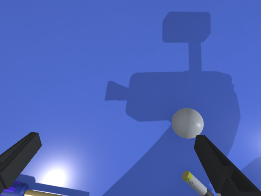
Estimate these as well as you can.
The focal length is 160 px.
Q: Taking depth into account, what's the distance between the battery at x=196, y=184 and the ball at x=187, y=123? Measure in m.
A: 0.09 meters.
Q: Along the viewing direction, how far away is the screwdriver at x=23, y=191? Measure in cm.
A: 19 centimeters.
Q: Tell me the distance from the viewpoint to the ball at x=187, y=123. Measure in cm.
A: 20 centimeters.
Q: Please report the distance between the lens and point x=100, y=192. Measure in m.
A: 0.22 meters.
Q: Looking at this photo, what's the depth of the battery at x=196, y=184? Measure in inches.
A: 9 inches.
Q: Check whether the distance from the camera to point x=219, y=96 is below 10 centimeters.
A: No.
